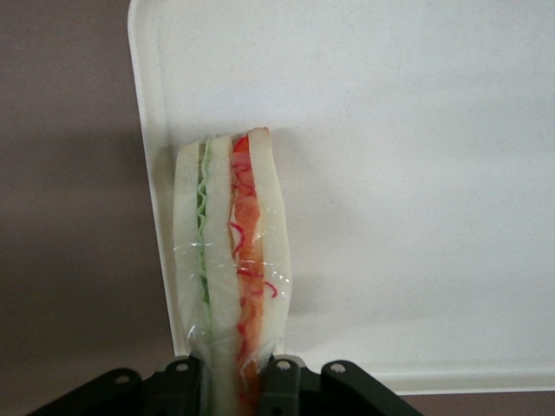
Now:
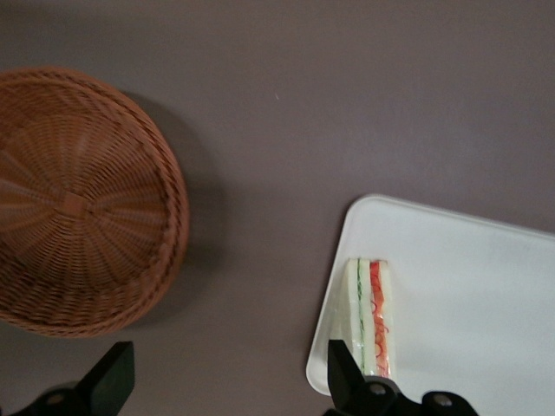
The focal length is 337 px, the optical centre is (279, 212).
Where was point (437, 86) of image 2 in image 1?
out of view
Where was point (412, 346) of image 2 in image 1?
[359, 286]
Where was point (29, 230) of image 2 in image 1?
out of view
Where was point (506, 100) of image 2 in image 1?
out of view
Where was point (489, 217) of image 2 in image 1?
out of view
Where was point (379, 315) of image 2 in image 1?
[247, 249]
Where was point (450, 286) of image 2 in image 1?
[407, 155]
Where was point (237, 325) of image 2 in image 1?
[33, 323]
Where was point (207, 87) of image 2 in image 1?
out of view
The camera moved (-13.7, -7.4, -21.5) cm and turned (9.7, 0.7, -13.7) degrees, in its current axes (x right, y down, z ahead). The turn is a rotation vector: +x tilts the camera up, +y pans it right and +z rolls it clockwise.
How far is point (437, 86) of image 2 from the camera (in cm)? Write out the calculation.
In image 1: out of view, so can't triangulate
Depth by eye ≈ 38.2 cm
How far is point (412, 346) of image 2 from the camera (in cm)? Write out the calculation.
In image 1: (359, 286)
Lens distortion: small
With the camera's turn undone = (359, 286) rotated by (-9.7, -0.7, 13.7) degrees = (331, 366)
Parallax in x = 331 - 412 = -81 px
Pixels from centre = 331 - 279 = 52 px
Depth = (focal length * move right - pixels from centre * move ahead) / parallax = (337 * (-13.7) - 52 * (-21.5)) / (-81) = (-4616.9 - (-1118)) / (-81) = -3498.9 / (-81) = 43.2 cm
